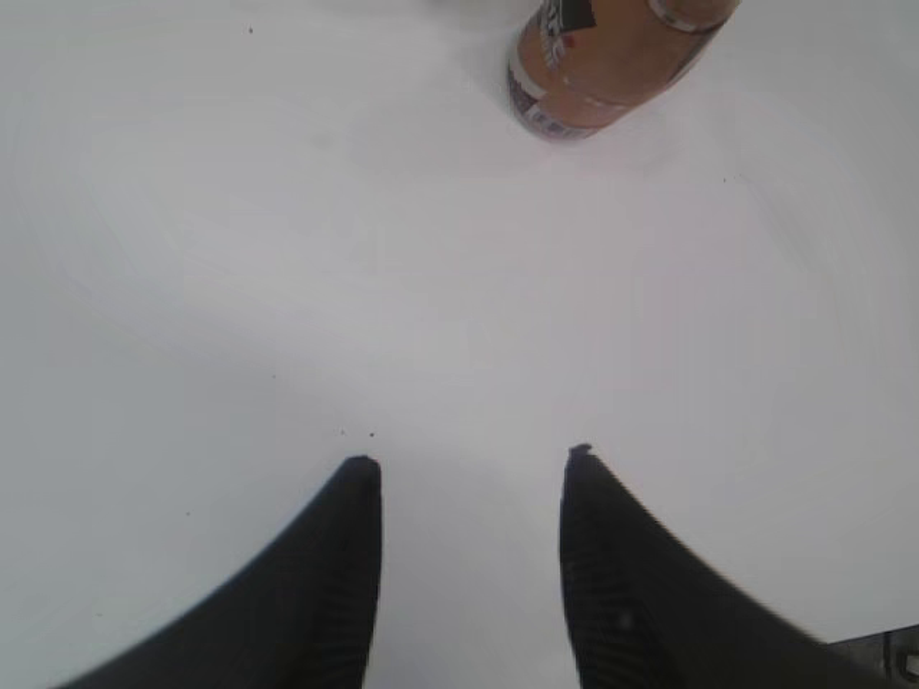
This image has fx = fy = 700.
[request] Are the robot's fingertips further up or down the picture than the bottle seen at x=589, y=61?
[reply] Down
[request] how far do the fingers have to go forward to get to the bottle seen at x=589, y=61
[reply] 16.8 cm
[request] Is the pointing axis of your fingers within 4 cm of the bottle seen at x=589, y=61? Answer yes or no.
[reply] No
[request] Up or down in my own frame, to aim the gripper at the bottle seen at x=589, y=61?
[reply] Up
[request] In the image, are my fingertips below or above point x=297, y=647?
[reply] Above
